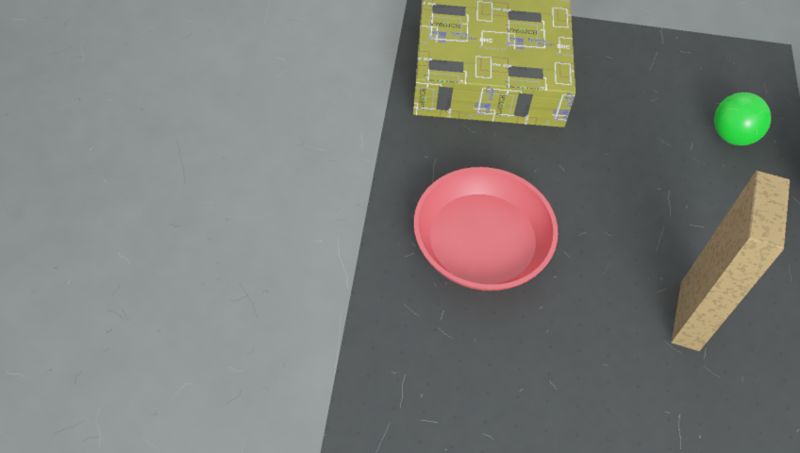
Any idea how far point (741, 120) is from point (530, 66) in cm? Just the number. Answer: 17
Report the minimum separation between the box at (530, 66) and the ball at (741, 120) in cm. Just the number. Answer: 12
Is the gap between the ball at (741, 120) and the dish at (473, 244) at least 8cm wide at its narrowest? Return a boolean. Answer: True
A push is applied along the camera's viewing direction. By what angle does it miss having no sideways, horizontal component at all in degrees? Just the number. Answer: 33
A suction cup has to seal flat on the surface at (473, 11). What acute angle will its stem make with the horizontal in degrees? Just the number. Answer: 90
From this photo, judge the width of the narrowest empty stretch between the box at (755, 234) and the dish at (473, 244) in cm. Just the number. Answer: 10
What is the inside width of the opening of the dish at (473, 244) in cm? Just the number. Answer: 10
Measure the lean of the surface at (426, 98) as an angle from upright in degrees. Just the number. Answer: 0
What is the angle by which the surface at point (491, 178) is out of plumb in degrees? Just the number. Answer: 26
